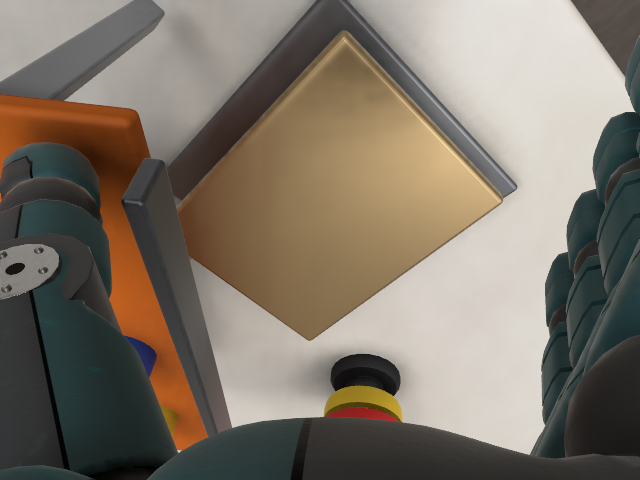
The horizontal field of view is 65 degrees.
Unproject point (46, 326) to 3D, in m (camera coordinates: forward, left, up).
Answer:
(0.099, 0.054, -0.017)

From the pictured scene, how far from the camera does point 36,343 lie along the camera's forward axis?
9.6cm

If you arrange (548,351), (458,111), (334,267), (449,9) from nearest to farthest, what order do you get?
(548,351) → (449,9) → (458,111) → (334,267)

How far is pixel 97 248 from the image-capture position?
0.135 m

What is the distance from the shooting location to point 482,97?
0.347 m

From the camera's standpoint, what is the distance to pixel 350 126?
1.058ft

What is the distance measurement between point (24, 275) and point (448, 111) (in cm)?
30.2

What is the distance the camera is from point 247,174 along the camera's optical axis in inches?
13.60

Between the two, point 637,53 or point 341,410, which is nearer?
point 637,53

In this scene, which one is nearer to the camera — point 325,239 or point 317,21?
point 317,21

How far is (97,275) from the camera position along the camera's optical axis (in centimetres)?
11.8

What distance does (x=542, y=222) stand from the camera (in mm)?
404

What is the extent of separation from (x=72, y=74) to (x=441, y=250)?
31.2 cm

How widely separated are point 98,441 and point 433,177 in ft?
0.957

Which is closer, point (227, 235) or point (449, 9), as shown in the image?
point (449, 9)

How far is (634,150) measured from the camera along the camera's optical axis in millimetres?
140

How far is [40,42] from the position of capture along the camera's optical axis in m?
0.360

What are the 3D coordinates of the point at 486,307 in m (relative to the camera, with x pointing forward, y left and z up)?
(0.468, -0.155, -0.063)

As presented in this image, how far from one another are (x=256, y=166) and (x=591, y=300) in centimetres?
24.6

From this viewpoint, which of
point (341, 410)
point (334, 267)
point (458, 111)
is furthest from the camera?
point (341, 410)

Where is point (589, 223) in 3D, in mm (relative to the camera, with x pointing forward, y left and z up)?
(162, -86, 5)

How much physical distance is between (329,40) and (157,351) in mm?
224

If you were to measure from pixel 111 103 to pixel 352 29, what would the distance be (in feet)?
0.629
